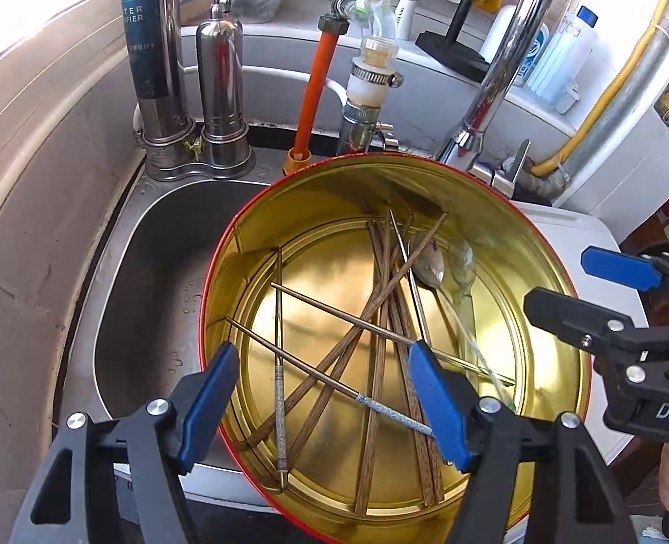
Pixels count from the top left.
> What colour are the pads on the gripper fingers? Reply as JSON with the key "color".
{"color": "blue"}
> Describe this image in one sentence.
A round gold-coloured container with a red rim, holding chopsticks and spoons, sits over a sink, with black gripper fingers with blue pads in the foreground.
> Camera-to-steel sink basin located at (154,269) range in inches? Return JSON.
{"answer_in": 12.6}
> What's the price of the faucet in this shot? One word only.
Unknown
